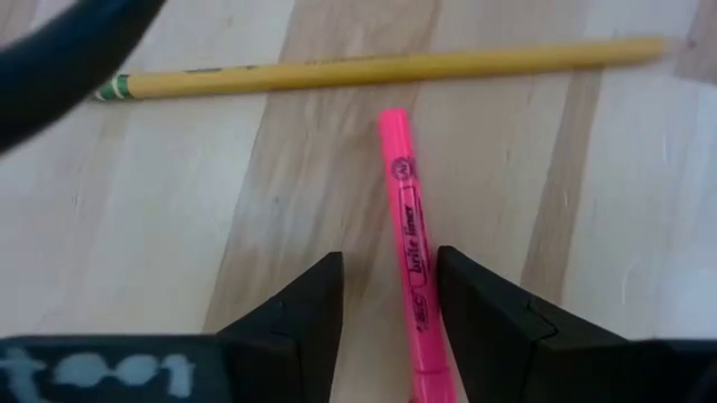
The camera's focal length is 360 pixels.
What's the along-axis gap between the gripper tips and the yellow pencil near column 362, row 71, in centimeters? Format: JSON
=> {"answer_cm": 0.6}
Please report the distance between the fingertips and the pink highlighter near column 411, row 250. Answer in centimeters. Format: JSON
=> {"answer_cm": 1.7}
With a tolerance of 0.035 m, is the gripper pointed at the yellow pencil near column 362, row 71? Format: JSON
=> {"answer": false}
